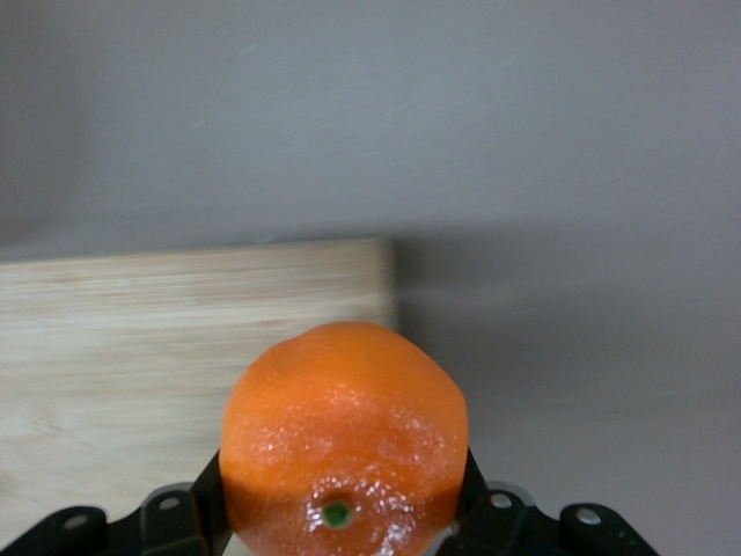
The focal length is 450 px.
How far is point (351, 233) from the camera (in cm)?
22.1
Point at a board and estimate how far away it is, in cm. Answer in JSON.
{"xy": [127, 348], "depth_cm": 21.9}
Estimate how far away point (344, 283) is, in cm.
21.2
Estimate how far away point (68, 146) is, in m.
0.213
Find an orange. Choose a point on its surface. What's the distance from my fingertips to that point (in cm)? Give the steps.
Where the fingertips would meet: pixel (346, 452), depth ≈ 16.4 cm
Orange: pixel (343, 452), depth ≈ 10.9 cm
Ahead = object depth − fingertip depth = 10.9 − 16.4 = -5.5 cm
Right of the fingertips ≈ 0.3 cm
Down from the fingertips ≈ -2.1 cm
Total distance = √(ahead² + right² + down²) = √((-5.5)² + 0.3² + (-2.1)²) = 5.9 cm
